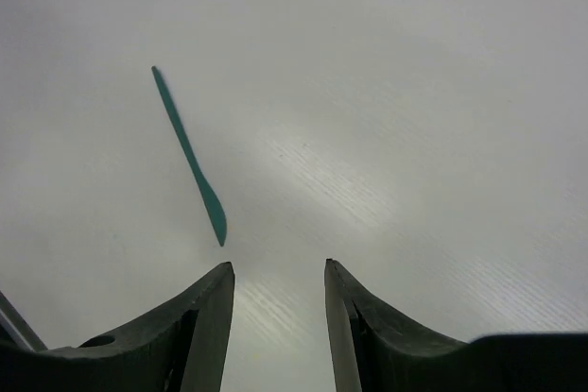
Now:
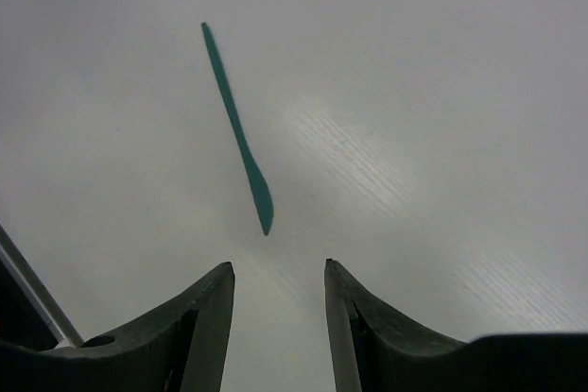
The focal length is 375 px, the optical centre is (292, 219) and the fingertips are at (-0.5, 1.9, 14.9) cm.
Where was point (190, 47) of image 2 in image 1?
[143, 89]
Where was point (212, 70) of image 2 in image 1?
[164, 108]
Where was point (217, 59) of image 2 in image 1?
[169, 99]
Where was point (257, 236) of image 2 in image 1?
[214, 248]
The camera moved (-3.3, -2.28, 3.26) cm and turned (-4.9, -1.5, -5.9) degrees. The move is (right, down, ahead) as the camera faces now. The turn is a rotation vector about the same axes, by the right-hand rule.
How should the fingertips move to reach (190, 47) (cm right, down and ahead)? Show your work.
In image 1: (143, 89)
Lens distortion: small
Without the rotation = (143, 89) rotated by (4.9, 1.5, 5.9) degrees = (165, 39)
Shift in x = 165 - 190 = -25 px
Pixels from centre = 165 - 292 = -127 px
Depth = (focal length * move right - pixels from centre * move ahead) / shift = (375 * (-3.3) - (-127) * 3.26) / (-25) = (-1237.5 - (-414.02)) / (-25) = -823.48 / (-25) = 32.9 cm
Right of the camera ~ -9.0 cm
Down from the camera ~ -15.3 cm
Offset = (right, down, depth) - fingertips = (-9.0, -15.3, 32.9) - (-0.5, 1.9, 14.9) = (-8.5, -17.2, 18.0) cm
Between the fingers? no
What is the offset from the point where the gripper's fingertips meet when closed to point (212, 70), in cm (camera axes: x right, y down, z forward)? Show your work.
In image 1: (164, 108)
Lens distortion: small
Without the rotation = (164, 108) rotated by (4.9, 1.5, 5.9) degrees = (185, 61)
Shift in x = 185 - 212 = -27 px
Pixels from centre = 185 - 292 = -107 px
Depth = (focal length * move right - pixels from centre * move ahead) / shift = (375 * (-3.3) - (-107) * 3.26) / (-27) = (-1237.5 - (-348.82)) / (-27) = -888.68 / (-27) = 32.9 cm
Right of the camera ~ -7.1 cm
Down from the camera ~ -13.3 cm
Offset = (right, down, depth) - fingertips = (-7.1, -13.3, 32.9) - (-0.5, 1.9, 14.9) = (-6.6, -15.2, 18.0) cm
Between the fingers? no
